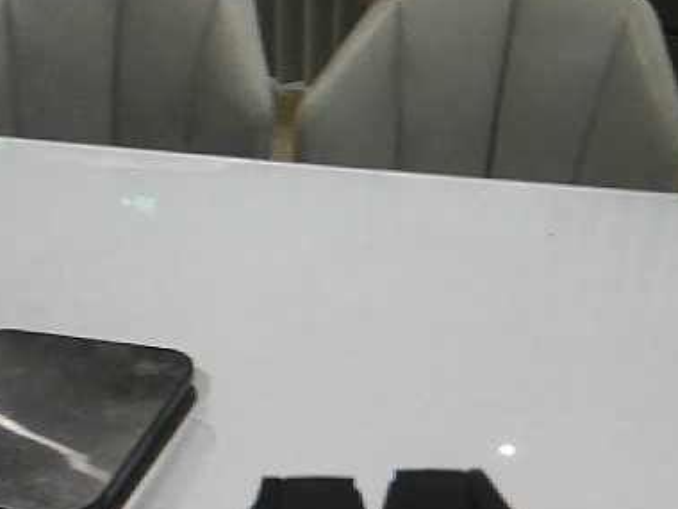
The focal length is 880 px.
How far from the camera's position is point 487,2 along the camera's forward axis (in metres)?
1.156

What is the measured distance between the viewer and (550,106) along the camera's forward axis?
1123 mm

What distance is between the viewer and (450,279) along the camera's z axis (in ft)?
2.201

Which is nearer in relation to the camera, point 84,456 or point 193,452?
point 84,456

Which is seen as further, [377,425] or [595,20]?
[595,20]

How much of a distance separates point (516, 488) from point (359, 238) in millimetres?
334

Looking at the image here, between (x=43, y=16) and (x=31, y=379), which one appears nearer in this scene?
(x=31, y=379)

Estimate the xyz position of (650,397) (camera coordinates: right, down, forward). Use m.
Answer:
(0.188, 0.086, 0.524)

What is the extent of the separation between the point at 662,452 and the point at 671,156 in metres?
0.595

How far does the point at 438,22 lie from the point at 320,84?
177mm

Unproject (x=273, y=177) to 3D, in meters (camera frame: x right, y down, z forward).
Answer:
(-0.065, -0.076, 0.878)

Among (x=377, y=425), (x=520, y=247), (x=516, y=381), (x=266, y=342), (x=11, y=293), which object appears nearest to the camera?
(x=377, y=425)

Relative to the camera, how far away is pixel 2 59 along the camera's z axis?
1.210 meters

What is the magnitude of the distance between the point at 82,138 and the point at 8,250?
1.920 feet

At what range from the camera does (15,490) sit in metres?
0.381

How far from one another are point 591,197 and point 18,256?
0.515 meters

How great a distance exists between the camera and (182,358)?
1.581 feet

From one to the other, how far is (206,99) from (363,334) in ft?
2.164

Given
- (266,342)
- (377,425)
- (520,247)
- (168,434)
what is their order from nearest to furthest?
1. (168,434)
2. (377,425)
3. (266,342)
4. (520,247)

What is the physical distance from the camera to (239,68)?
113.4 cm

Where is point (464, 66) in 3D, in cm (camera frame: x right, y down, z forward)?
(16.4, -24.3, 115.8)

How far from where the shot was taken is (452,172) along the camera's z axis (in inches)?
46.34

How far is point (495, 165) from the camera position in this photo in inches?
46.13
